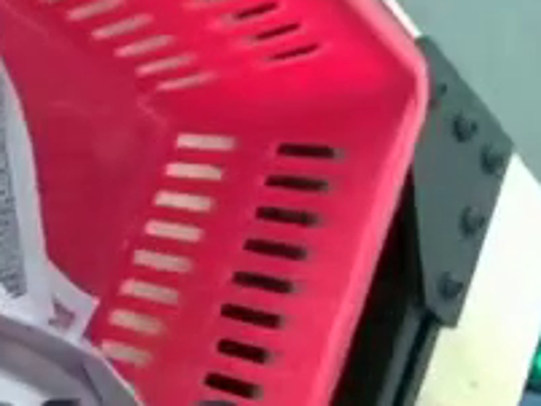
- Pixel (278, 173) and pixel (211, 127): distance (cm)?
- Measured in 3D, the distance from pixel (278, 173) to pixel (211, 127) is 2.0 centimetres.
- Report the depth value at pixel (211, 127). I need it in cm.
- From where the picture was taken, pixel (211, 127) is about 19.3 centimetres away.
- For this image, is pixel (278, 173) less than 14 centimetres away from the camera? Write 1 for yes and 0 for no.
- 0
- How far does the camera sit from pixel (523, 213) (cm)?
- The distance from the camera to pixel (523, 213) is 34.5 centimetres.
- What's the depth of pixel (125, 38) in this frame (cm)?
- The estimated depth of pixel (125, 38) from the camera is 17.6 centimetres.
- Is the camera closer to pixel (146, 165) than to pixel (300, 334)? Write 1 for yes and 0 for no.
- 0
